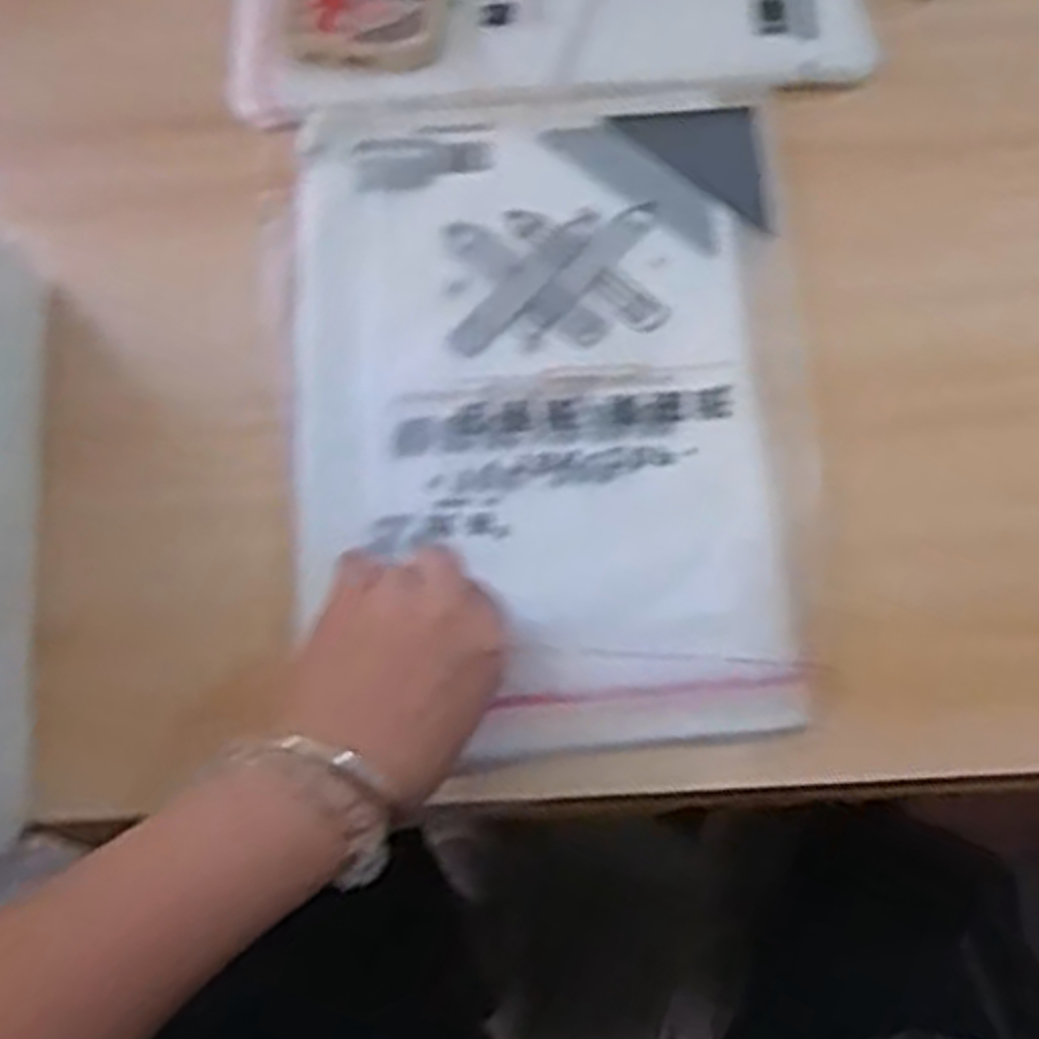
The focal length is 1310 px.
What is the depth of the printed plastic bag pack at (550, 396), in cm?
58.8
